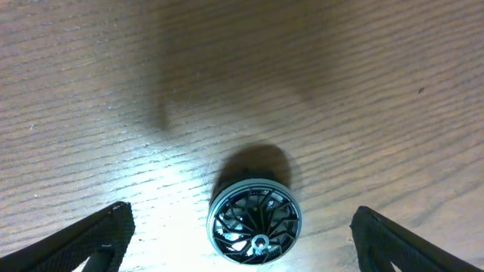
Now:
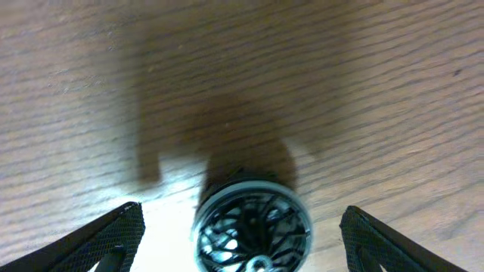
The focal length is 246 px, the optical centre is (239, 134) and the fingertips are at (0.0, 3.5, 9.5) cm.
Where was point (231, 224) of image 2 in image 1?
[239, 211]
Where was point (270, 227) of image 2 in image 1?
[269, 214]
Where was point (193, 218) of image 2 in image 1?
[208, 208]
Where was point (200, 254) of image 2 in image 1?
[214, 234]
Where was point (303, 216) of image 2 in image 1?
[295, 206]
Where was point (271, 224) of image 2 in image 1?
[270, 212]
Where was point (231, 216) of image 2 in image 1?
[238, 205]
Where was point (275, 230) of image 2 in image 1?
[272, 216]
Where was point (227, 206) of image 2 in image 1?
[235, 198]
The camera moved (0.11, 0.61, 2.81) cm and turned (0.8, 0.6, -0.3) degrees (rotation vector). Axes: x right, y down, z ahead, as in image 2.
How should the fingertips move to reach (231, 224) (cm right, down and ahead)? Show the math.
Same point in image 1: (239, 211)
Lens distortion: small
Corrected for the turn = (239, 211) rotated by (-0.8, -0.6, 0.3) degrees = (236, 215)
Parallax in y = 215 − 224 = -9 px, too small to triangulate
Depth by eye ≈ 10.1 cm
Right of the camera = (x − centre x) × depth / focal length = (231 − 239) × 10.1 / 246 = -0.3 cm
Down from the camera = (y − centre y) × depth / focal length = (224 − 134) × 10.1 / 246 = 3.7 cm
From the fingertips = (right, down, depth) − fingertips = (-0.3, 3.7, 10.1) − (0.0, 3.5, 9.5) = (-0.3, 0.2, 0.6) cm
Between the fingers? yes
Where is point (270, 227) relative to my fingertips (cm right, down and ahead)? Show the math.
Same point in image 1: (269, 214)
Lens distortion: small
Corrected for the turn = (269, 214) rotated by (-0.8, -0.6, 0.3) degrees = (266, 218)
Parallax in y = 218 − 227 = -9 px, too small to triangulate
Depth by eye ≈ 10.3 cm
Right of the camera = (x − centre x) × depth / focal length = (270 − 239) × 10.3 / 246 = 1.3 cm
Down from the camera = (y − centre y) × depth / focal length = (227 − 134) × 10.3 / 246 = 3.9 cm
From the fingertips = (right, down, depth) − fingertips = (1.3, 3.9, 10.3) − (0.0, 3.5, 9.5) = (1.3, 0.4, 0.8) cm
Between the fingers? maybe
